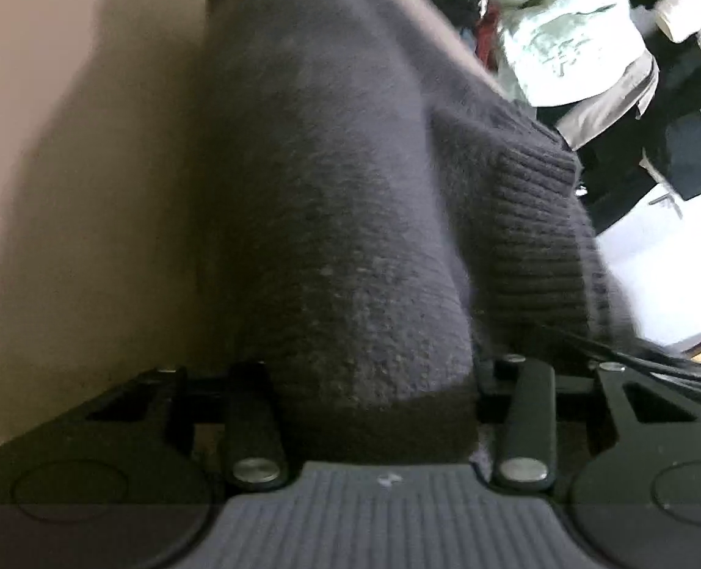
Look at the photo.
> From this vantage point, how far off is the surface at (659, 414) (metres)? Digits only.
0.075
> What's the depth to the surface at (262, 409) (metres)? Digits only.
0.083
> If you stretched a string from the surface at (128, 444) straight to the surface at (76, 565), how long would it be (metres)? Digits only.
0.025
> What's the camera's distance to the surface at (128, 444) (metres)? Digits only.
0.066
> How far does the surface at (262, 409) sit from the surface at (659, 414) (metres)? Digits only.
0.079
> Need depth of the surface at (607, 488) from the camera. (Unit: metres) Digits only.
0.055
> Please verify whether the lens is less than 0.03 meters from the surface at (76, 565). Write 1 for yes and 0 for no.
0
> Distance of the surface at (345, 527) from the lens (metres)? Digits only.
0.055
